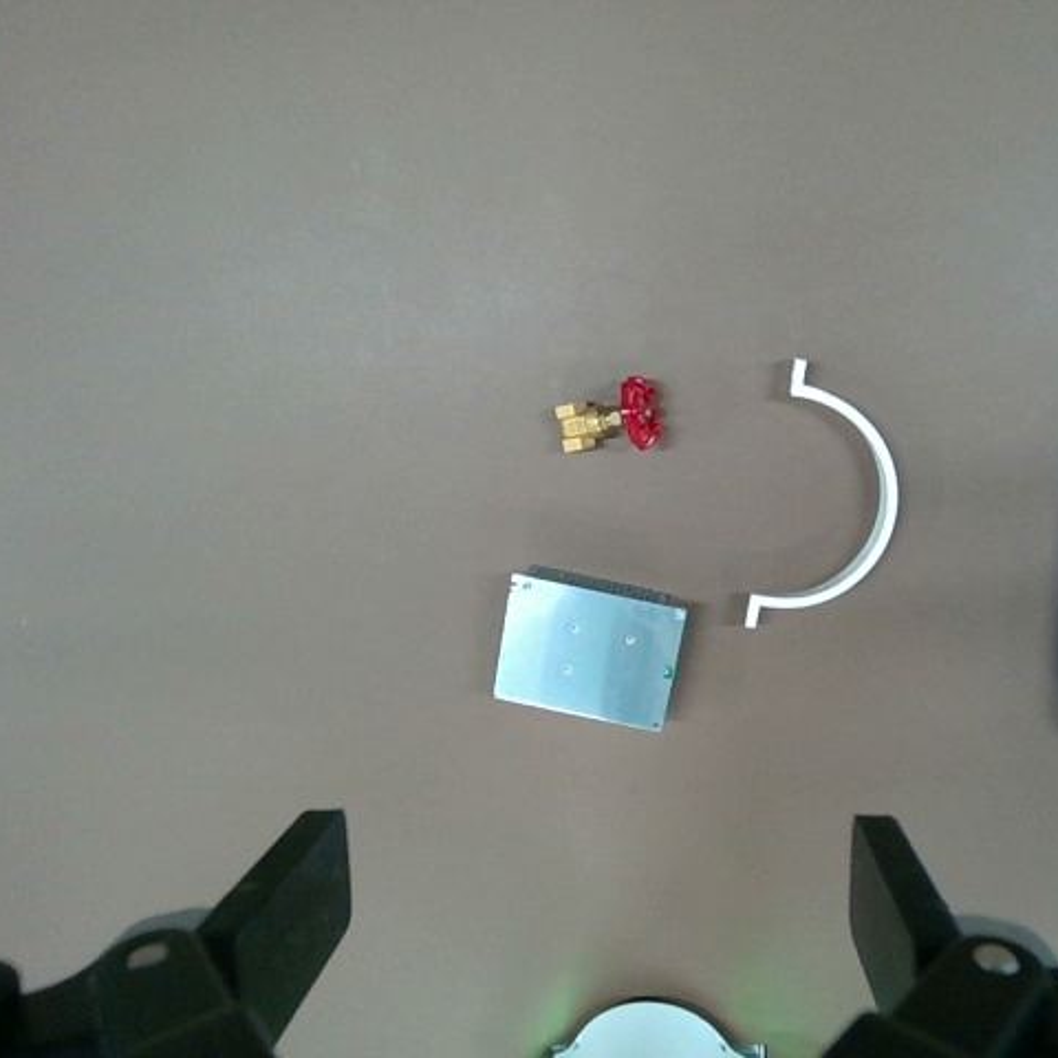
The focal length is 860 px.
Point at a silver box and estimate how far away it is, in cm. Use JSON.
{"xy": [589, 649], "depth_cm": 62.9}
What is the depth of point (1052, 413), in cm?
61.2
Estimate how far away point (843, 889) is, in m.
0.694
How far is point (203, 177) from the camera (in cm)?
61.7
